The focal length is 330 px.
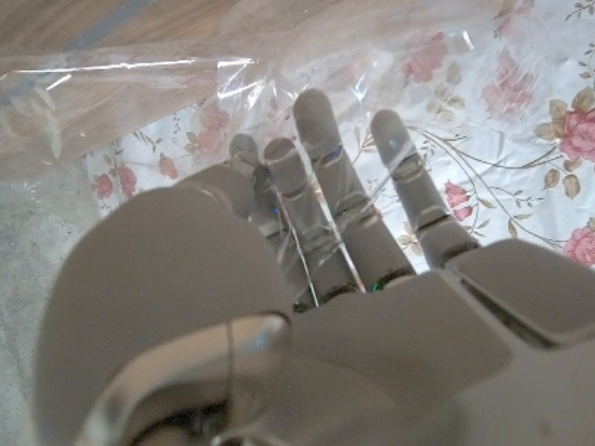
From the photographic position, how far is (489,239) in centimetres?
46.3

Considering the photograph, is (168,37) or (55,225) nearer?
(168,37)

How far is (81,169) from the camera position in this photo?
753mm

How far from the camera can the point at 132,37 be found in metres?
0.297

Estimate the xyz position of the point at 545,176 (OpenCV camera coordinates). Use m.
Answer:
(0.313, -0.054, 0.417)

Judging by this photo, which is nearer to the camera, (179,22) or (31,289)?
(179,22)

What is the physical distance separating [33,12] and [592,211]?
589mm

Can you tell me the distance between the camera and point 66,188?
30.55 inches

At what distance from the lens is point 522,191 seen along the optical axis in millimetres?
432

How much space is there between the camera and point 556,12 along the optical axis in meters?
0.377

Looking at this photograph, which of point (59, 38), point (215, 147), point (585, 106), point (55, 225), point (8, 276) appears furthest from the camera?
point (55, 225)

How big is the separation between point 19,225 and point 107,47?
0.598 metres

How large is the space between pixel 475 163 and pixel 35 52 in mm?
497

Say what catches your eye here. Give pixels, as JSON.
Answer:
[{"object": "film", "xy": [127, 93]}]

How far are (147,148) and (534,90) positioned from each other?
643mm

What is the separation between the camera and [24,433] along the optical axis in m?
0.648

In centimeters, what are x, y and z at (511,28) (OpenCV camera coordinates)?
(26.0, -21.8, 39.8)

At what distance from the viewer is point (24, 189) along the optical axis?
2.336 feet
